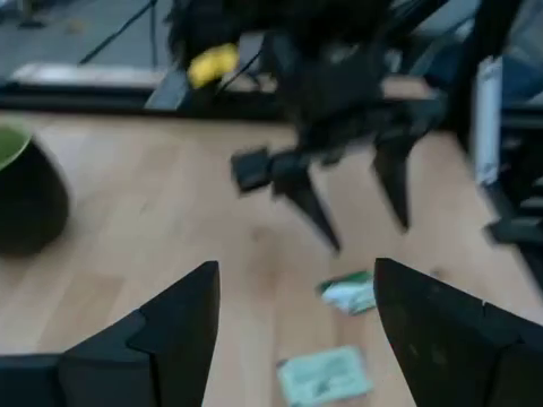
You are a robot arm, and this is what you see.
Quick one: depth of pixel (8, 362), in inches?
Approximately 1.4 inches.
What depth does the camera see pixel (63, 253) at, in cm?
Approximately 34.9 centimeters.
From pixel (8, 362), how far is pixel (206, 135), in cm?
Approximately 49.5 centimeters.
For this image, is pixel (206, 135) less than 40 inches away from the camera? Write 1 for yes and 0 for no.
1
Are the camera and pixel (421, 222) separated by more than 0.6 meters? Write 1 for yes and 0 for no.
0
